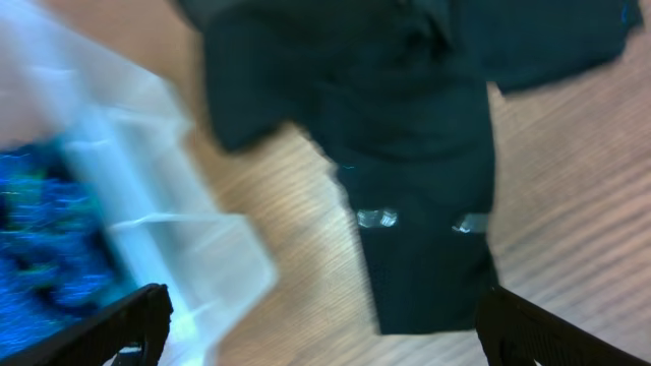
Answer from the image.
Range to the point at (648,128)?
Answer:
217mm
What's the distance from my viewpoint to the point at (347,194)?
Answer:
242mm
Could you estimate how much farther the point at (235,68) is from the camera than the point at (143,336)?
Answer:
170mm
